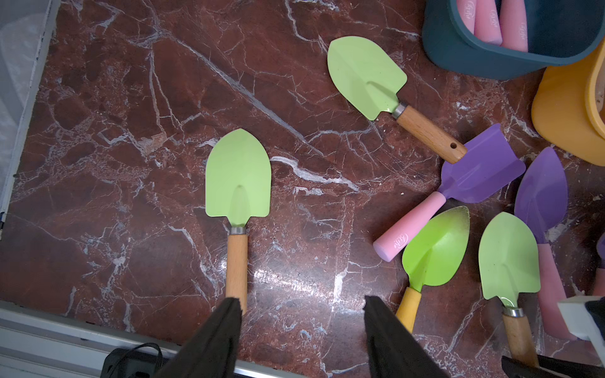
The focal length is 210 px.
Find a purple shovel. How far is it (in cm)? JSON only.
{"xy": [490, 166], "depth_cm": 26.2}
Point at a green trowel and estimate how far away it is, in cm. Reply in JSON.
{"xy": [366, 75], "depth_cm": 25.6}
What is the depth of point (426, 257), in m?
0.27
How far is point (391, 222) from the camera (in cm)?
26.5
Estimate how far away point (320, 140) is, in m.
0.26
